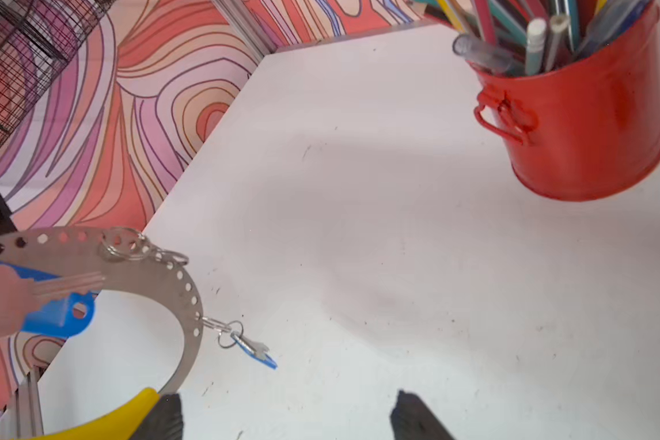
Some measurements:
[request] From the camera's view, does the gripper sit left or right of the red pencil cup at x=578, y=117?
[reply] left
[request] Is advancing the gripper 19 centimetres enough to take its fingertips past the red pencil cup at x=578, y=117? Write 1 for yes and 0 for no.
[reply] 1
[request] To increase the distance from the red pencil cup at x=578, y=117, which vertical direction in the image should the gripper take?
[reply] down
